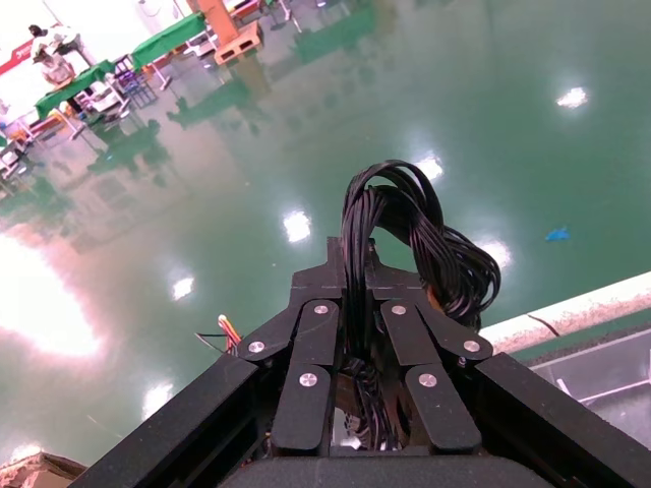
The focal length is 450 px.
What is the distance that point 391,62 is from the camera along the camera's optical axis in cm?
345.2

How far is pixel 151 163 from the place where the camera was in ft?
13.234

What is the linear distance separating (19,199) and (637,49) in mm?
5759

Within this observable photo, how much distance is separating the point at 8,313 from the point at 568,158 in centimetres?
345.8

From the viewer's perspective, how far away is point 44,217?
4157 mm

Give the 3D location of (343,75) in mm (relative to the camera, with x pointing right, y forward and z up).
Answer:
(145, 3682, 1393)

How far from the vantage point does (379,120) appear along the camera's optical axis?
2819mm

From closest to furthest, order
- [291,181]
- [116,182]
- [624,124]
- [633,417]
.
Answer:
[633,417], [624,124], [291,181], [116,182]

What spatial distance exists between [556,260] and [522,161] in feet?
2.072

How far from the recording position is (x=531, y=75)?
8.106 ft

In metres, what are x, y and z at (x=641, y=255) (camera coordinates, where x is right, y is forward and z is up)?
(1.002, 1.406, -0.037)

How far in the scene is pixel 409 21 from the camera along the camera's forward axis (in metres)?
4.007

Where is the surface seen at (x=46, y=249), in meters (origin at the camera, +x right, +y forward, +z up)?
(-2.251, 3.527, -0.045)

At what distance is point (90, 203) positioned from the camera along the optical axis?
3.893 m

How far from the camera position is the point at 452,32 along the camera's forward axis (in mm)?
3413

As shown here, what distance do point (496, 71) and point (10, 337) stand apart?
338.0 centimetres

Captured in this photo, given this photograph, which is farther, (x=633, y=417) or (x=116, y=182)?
(x=116, y=182)

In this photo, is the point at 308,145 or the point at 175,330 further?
the point at 308,145

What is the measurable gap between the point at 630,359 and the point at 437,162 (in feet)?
6.371

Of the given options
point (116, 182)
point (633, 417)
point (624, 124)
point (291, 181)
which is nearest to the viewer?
point (633, 417)

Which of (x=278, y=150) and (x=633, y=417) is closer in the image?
(x=633, y=417)

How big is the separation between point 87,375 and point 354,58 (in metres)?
3.178

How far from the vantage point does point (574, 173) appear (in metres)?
1.791
